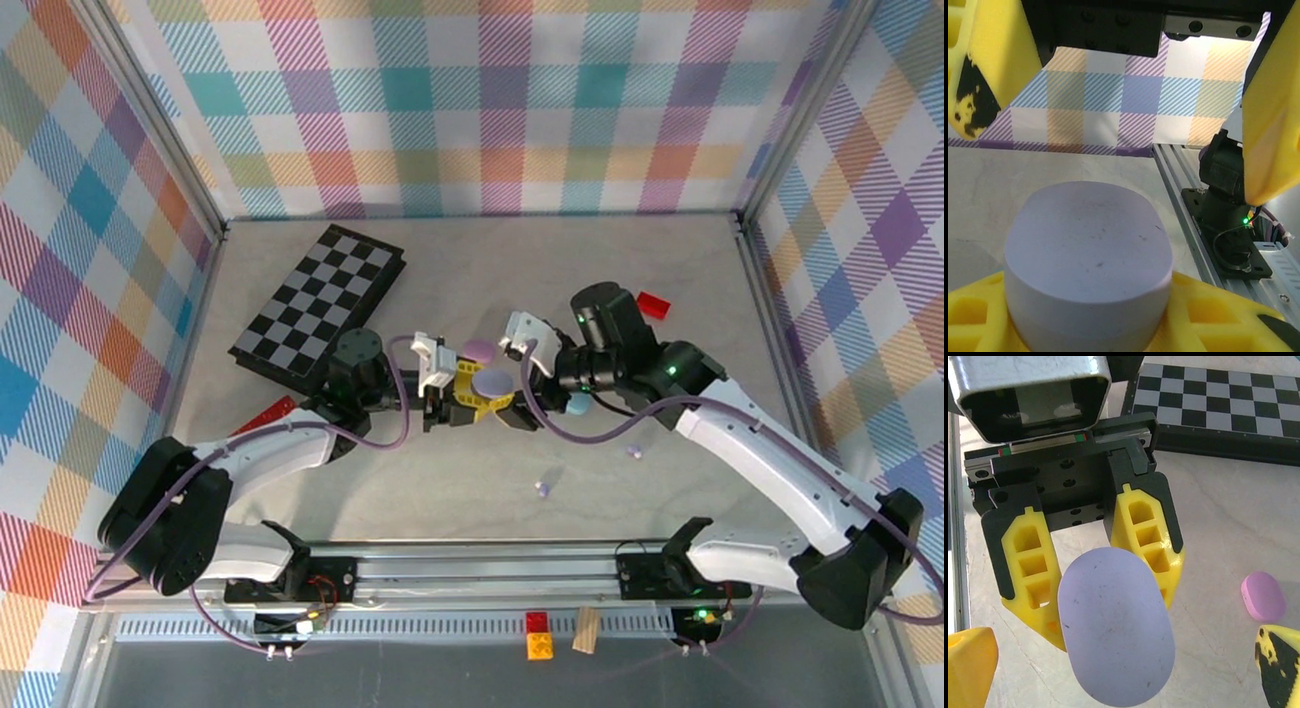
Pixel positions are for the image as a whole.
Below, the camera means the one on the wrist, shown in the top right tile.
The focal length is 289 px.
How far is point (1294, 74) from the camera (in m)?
0.07
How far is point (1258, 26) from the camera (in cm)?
11.7
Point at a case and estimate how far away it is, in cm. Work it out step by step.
Pixel: (1090, 264)
Edges: (1005, 266), (1172, 266)
Size in the image = 1172 - 1005 = 167 px
Physical size ≈ 3.6 cm
Distance = focal length × physical size / size in the image = 289 × 3.6 / 167 = 6.2 cm
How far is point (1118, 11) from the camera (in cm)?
11.9
